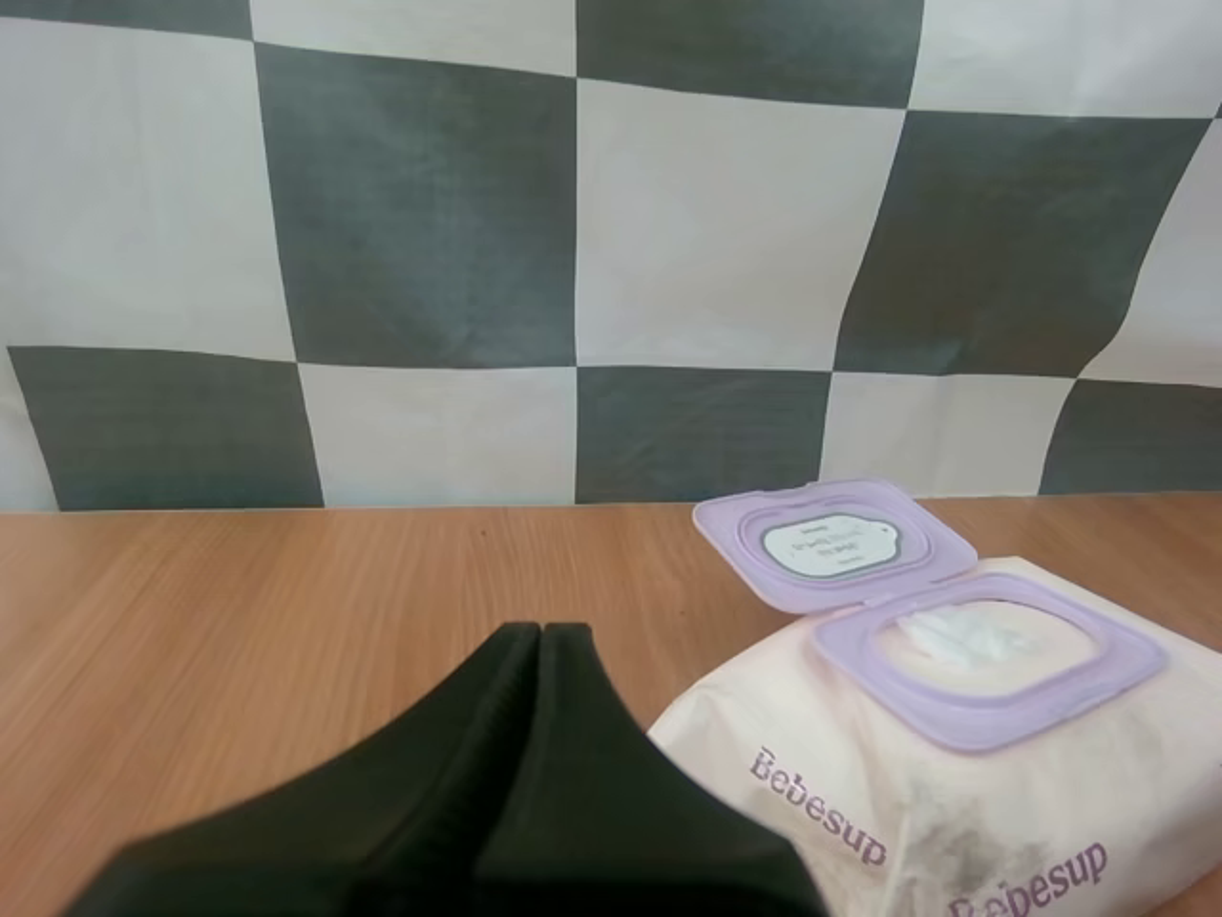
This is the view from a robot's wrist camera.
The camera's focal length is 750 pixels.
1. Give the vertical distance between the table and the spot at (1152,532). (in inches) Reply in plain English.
It's 0.0 inches up.
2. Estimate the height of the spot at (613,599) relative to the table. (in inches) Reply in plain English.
Its height is 0.0 inches.
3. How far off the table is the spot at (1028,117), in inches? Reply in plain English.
It's 9.1 inches up.
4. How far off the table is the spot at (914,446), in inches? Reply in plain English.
It's 1.4 inches up.
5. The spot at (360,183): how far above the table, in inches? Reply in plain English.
It's 7.3 inches up.
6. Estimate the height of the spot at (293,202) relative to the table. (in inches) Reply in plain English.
It's 6.9 inches up.
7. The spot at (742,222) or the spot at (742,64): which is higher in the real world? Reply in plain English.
The spot at (742,64) is higher.
